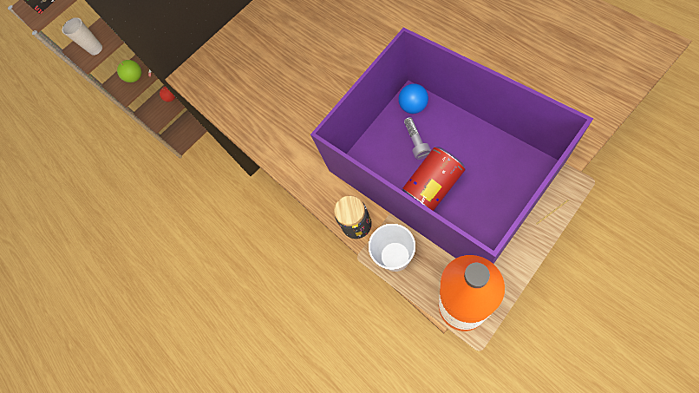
The ball seen at <413, 98> appears at a camera distance of nine hundred fifty-two millimetres.
The camera sees the bottle seen at <469, 291> at a depth of five hundred seventy-nine millimetres.
From where the picture was taken, the spot at pixel <243, 76> is about one thousand one hundred forty-five millimetres away.
The camera is separated from the jar seen at <352, 217> by eight hundred forty millimetres.
